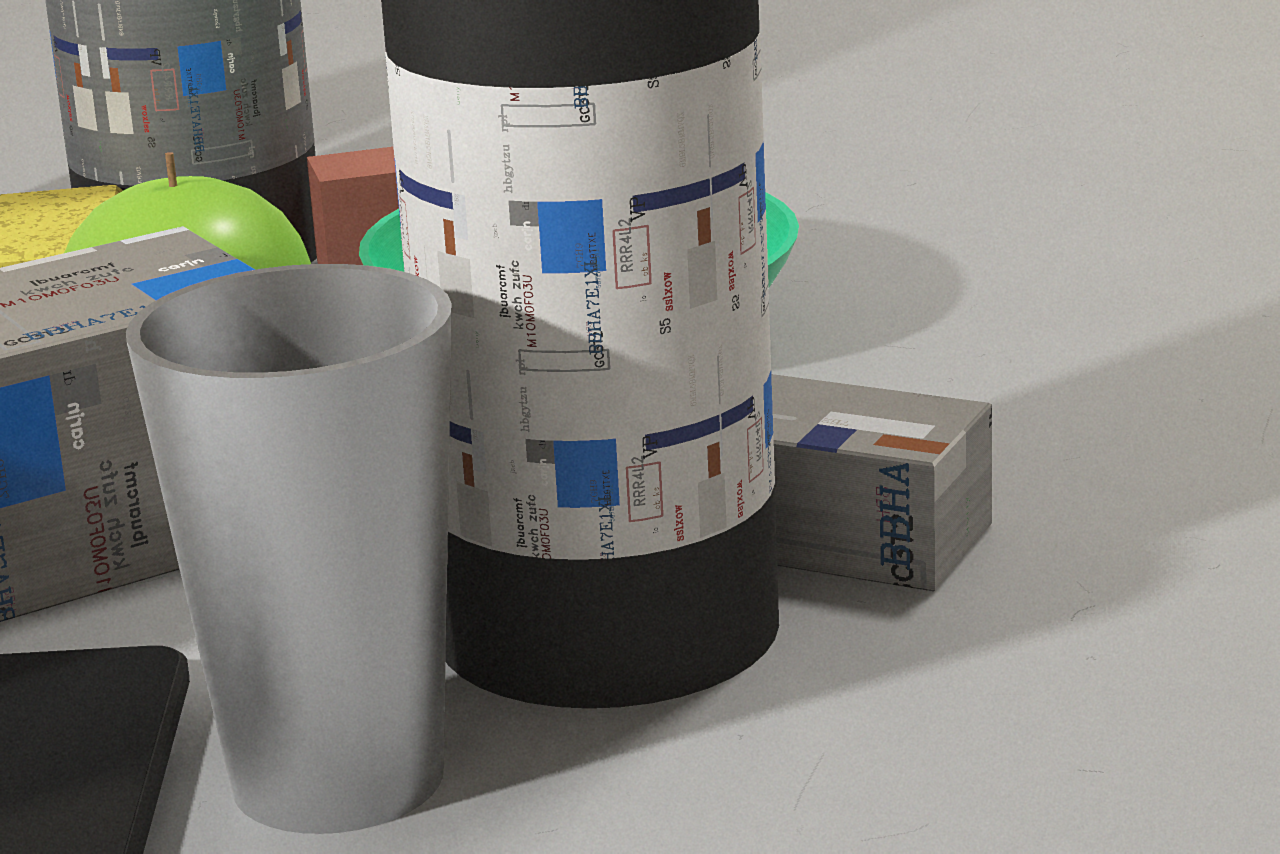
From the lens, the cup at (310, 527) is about 57.3 centimeters away.
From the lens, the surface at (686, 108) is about 60.8 centimeters away.
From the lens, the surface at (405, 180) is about 63.3 centimeters away.
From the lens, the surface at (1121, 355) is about 85.3 centimeters away.
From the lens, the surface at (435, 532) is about 59.6 centimeters away.
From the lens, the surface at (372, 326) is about 61.8 centimeters away.
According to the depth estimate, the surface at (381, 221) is 89.1 centimeters from the camera.
